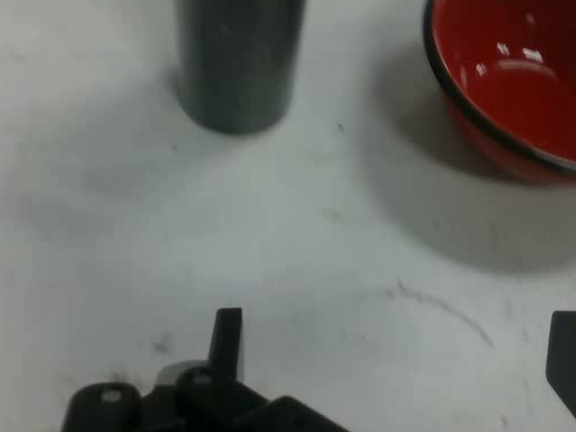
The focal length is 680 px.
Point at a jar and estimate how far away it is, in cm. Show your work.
Position in the image: (241, 28)
Edge pixels: (177, 34), (300, 34)
Size in pixels = 300 - 177 = 123 px
Physical size: about 5.8 cm
Distance = focal length * physical size / size in pixels = 680 * 5.8 / 123 = 32.1 cm
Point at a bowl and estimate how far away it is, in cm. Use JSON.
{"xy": [539, 58], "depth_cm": 40.6}
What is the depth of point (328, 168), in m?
0.366
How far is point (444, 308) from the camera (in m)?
0.333
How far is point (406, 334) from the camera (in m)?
0.325
